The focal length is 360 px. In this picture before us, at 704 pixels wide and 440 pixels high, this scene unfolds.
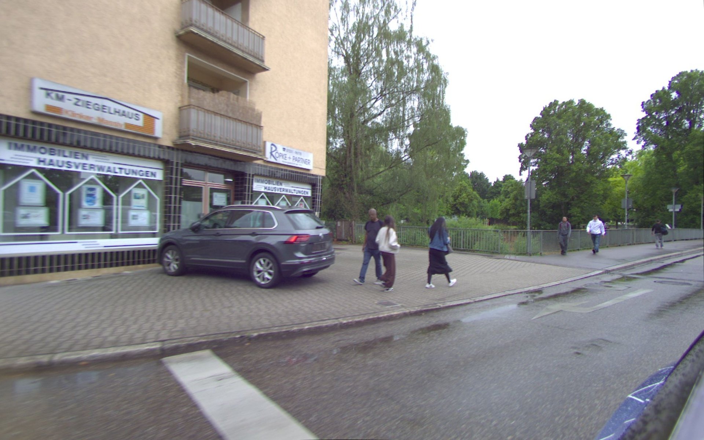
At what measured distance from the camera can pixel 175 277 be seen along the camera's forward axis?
27.0 ft

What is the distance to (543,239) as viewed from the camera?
599 inches

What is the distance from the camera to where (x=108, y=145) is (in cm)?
853

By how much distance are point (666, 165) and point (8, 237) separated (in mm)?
67598

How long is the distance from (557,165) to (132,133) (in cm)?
6111

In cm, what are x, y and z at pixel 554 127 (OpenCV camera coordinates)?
(3387, -1384, 5958)

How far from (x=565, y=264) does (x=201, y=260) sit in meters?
11.3

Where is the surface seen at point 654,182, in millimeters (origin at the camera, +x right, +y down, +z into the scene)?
(49900, -5232, 59136)

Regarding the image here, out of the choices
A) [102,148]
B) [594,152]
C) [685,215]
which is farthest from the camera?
[594,152]

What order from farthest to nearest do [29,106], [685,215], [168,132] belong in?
[685,215] > [168,132] > [29,106]

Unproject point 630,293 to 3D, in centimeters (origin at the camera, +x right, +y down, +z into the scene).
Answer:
(609, 161, 783)

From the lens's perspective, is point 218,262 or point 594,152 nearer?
point 218,262

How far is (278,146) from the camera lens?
43.0ft

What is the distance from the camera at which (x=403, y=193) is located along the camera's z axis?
27.5 metres

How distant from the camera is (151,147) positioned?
938cm

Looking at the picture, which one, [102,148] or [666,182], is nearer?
[102,148]

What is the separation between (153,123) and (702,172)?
6259 cm

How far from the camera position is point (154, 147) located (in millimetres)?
9439

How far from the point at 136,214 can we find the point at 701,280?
14758 millimetres

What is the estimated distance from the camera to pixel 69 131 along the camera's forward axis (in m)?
7.90

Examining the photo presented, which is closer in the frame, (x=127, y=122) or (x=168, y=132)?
(x=127, y=122)

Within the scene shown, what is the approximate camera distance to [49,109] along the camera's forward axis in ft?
24.4

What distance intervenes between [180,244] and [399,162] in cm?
2222
